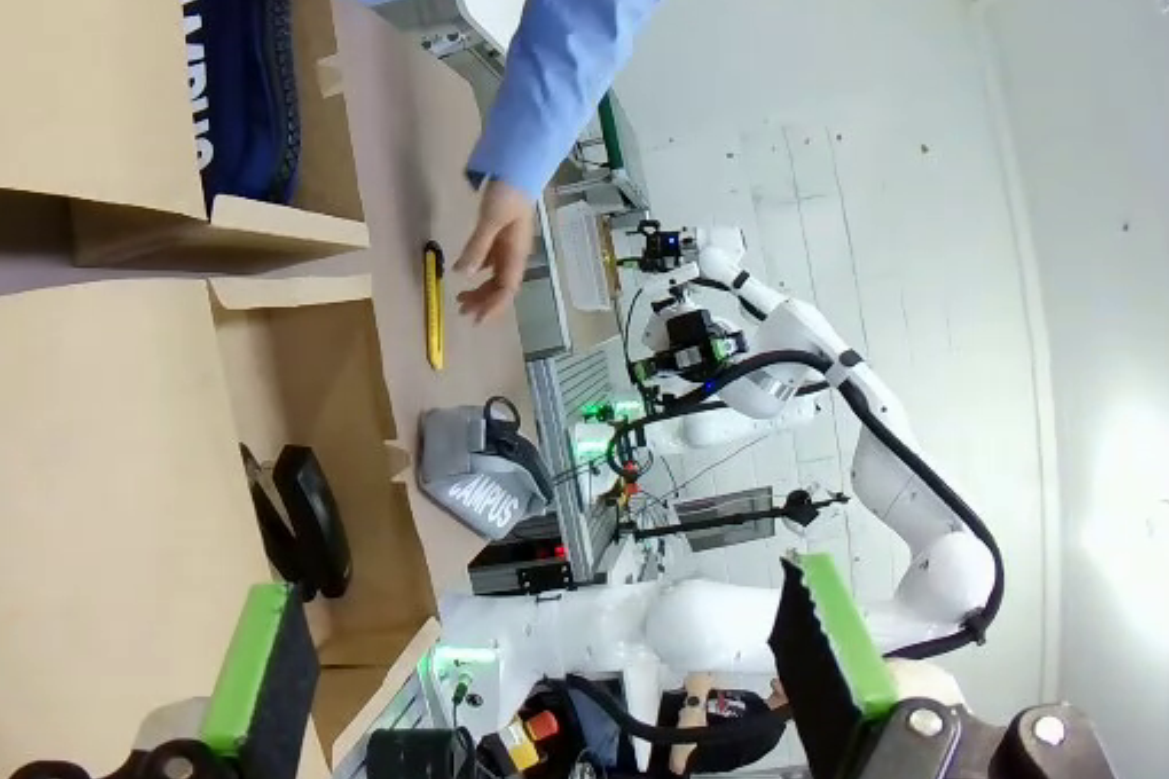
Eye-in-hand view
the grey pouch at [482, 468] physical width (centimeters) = 10.7
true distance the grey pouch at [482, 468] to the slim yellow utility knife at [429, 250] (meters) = 0.248
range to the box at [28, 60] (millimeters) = 248
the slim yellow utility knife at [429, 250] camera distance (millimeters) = 877
